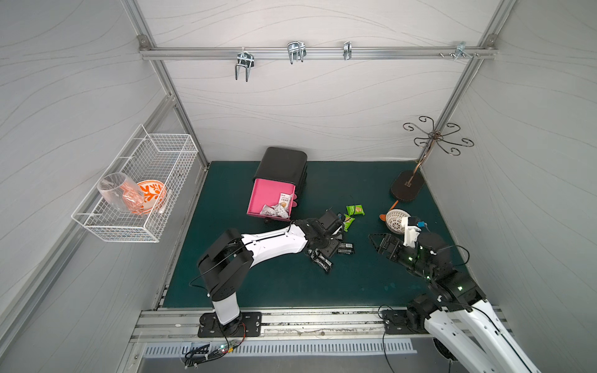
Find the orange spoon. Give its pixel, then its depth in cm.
(382, 217), 100.6 cm
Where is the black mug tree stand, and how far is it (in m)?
(408, 186), 1.123 m
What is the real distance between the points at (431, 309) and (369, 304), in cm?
20.9
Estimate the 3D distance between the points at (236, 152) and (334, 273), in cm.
79.2
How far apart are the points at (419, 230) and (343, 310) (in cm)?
38.2
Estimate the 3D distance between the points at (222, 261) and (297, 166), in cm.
61.2
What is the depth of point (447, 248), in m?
0.53
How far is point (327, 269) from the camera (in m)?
0.86
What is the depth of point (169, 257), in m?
0.95
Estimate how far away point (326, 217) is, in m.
0.68
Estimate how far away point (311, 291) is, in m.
0.83
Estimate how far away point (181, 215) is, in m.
1.08
